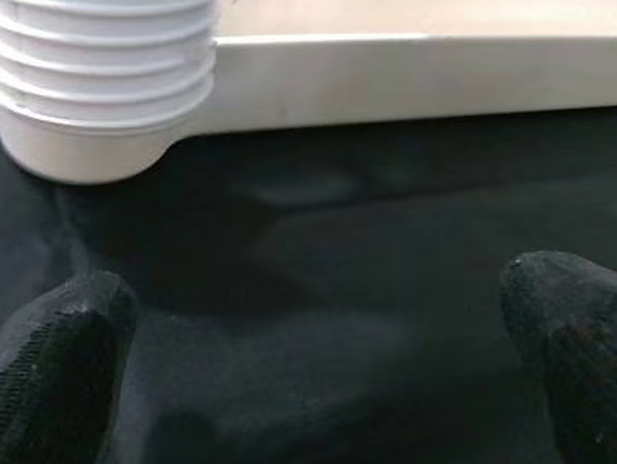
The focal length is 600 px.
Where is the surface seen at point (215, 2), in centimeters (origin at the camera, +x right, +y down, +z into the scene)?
(-2.3, -5.6, 14.4)

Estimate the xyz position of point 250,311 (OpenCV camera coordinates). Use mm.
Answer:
(-16, 21, 162)

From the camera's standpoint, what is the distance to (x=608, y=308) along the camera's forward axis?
0.076 metres

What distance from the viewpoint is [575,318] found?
0.080 meters

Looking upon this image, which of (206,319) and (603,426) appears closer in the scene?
(603,426)

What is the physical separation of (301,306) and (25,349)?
104mm

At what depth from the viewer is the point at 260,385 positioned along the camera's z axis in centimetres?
14.8

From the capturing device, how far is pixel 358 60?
8.06 inches

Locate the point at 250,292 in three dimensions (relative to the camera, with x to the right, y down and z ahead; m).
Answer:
(-0.016, 0.017, 0.167)

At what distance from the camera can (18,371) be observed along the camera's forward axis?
67mm

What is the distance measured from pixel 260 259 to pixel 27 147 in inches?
2.87

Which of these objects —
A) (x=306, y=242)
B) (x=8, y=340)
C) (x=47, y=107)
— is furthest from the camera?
(x=306, y=242)

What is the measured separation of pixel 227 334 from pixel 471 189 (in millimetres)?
106

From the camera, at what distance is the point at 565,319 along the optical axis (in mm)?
81

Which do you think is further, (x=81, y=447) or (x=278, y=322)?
(x=278, y=322)

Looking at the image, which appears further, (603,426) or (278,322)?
(278,322)

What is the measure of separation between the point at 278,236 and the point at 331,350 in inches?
1.64

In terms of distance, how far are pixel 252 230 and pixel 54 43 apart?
0.077 metres

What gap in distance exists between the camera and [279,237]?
0.185m

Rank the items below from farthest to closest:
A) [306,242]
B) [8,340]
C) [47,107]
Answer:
[306,242] → [47,107] → [8,340]

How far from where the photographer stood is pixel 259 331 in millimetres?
159

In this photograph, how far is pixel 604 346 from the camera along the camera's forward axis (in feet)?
0.243

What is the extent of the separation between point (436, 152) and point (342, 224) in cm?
5.4
